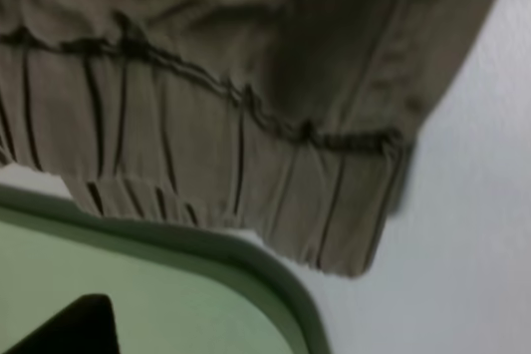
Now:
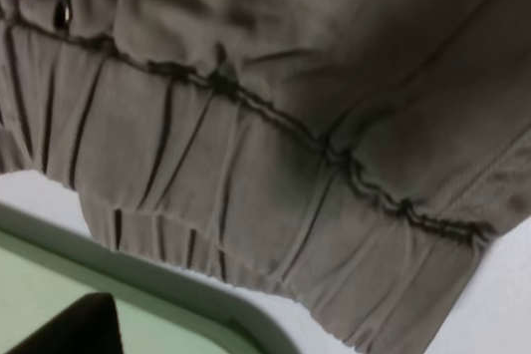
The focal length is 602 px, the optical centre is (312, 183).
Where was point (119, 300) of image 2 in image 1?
[135, 256]
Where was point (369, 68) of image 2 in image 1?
[248, 4]
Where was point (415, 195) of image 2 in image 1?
[313, 118]
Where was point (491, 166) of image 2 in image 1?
[364, 77]
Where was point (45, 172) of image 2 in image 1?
[15, 159]
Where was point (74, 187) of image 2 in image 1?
[42, 169]
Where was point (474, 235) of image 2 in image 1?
[384, 143]
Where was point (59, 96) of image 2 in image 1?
[2, 92]
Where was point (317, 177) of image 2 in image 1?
[229, 119]
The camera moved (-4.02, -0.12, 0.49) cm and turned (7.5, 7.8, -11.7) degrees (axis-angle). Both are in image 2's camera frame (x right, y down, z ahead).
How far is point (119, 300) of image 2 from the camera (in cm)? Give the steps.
Match in image 1: (135, 256)
Lens distortion: small
Without the rotation = (135, 256) rotated by (-7.5, -7.8, 11.7) degrees = (16, 294)
Shift in x = 16 − 119 = -103 px
Pixels from centre = 16 − 312 = -296 px
Depth = (focal length × move right − pixels from centre × move ahead) / shift = (602 × (-4.02) − (-296) × 0.49) / (-103) = (-2420.04 − (-145.04)) / (-103) = -2275 / (-103) = 22.1 cm
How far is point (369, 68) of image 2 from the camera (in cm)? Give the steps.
Match in image 1: (248, 4)
Lens distortion: small
Without the rotation = (248, 4) rotated by (-7.5, -7.8, 11.7) degrees = (197, 67)
Shift in x = 197 − 369 = -172 px
Pixels from centre = 197 − 312 = -115 px
Depth = (focal length × move right − pixels from centre × move ahead) / shift = (602 × (-4.02) − (-115) × 0.49) / (-172) = (-2420.04 − (-56.35)) / (-172) = -2363.69 / (-172) = 13.7 cm
